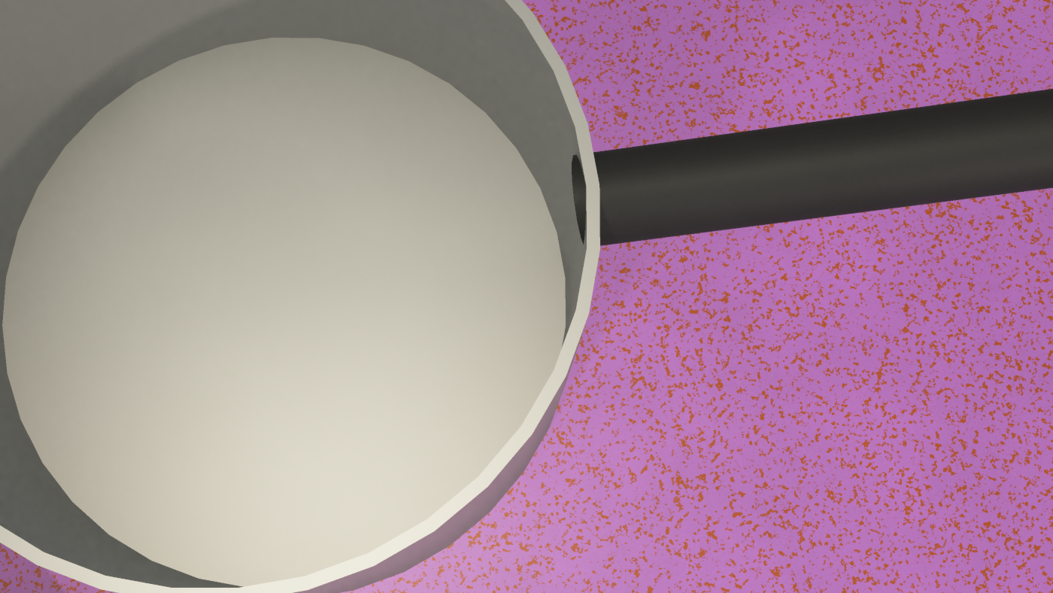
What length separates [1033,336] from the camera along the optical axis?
0.434 meters

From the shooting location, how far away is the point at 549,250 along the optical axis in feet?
1.428

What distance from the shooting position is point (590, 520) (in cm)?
42.3

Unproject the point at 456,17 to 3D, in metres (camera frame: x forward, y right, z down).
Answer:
(0.393, -0.018, -0.072)

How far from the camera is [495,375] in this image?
1.402ft

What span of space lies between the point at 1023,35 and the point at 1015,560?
0.504 ft

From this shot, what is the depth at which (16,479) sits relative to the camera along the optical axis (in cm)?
38.5

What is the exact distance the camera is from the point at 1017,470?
42.6cm

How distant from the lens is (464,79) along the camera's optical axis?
432 mm

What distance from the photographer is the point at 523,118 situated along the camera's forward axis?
0.410 m

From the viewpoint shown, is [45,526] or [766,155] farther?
[45,526]

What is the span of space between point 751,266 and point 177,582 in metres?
0.183

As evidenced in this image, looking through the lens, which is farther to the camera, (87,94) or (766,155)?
(87,94)

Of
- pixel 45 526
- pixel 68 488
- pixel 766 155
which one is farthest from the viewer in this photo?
pixel 68 488

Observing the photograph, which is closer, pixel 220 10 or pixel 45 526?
pixel 45 526

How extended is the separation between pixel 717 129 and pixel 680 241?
36 mm

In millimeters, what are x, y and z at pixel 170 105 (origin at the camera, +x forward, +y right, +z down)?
(444, -103, -55)

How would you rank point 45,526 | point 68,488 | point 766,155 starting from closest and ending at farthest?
point 766,155 < point 45,526 < point 68,488

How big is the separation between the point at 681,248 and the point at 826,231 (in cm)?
4.2

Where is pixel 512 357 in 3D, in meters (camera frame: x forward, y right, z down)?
(0.429, -0.004, 0.017)

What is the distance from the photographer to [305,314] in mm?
431

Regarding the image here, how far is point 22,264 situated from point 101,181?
0.106 feet
